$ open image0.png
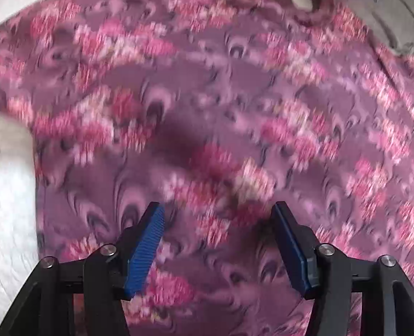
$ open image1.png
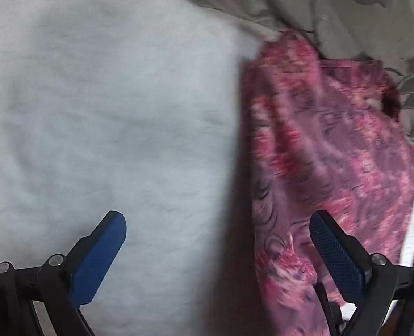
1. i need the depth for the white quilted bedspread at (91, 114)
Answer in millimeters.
136 millimeters.
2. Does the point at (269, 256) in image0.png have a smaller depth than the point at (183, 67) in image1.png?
Yes.
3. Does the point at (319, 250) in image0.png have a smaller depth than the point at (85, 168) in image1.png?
Yes.
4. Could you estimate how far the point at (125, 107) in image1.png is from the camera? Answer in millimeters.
145 millimeters.
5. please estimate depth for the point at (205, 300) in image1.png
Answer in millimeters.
157 millimeters.
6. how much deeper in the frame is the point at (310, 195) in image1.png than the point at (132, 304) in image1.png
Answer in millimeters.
24 millimeters.
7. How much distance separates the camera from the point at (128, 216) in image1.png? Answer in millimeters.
142 millimeters.
